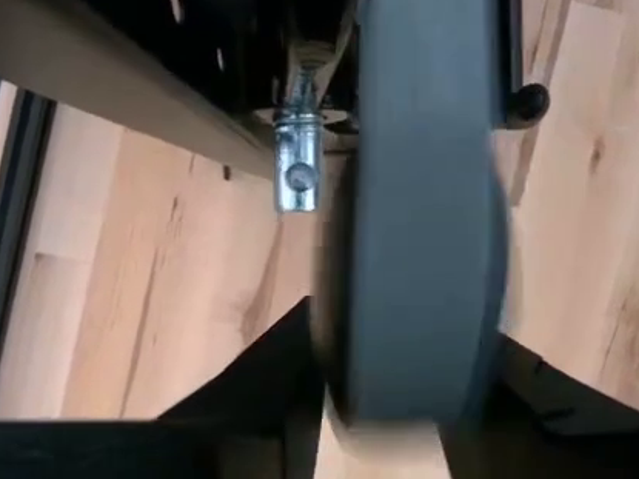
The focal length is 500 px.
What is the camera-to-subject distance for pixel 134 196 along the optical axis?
1.246 ft

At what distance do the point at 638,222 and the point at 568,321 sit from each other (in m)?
0.096

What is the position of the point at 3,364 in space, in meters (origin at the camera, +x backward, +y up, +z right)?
(-0.385, -0.094, -0.239)

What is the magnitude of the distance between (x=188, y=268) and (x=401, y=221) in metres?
0.338

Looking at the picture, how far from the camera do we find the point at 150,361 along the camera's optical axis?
1.266 feet

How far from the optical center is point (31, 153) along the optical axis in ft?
1.204

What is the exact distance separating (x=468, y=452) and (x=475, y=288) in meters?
0.033

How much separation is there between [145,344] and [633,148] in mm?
409

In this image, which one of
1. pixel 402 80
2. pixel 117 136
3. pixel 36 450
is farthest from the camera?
pixel 117 136

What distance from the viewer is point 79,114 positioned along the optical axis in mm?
377

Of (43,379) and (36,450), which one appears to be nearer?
(36,450)

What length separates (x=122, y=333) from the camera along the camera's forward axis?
38.5cm

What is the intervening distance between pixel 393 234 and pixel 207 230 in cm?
33.1

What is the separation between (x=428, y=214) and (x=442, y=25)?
0.95 inches

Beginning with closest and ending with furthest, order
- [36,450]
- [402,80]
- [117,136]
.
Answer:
[36,450], [402,80], [117,136]

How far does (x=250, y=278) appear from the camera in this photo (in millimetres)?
383

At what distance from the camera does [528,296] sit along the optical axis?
1.268ft

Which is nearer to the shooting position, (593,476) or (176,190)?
(593,476)

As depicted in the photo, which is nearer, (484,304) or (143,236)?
(484,304)

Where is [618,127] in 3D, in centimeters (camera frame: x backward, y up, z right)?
(-38.0, 8.8, 23.5)

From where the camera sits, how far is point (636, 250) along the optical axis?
0.385 m

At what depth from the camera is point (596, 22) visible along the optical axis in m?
0.376

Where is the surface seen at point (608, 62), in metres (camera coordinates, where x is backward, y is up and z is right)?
(-0.377, 0.139, 0.227)
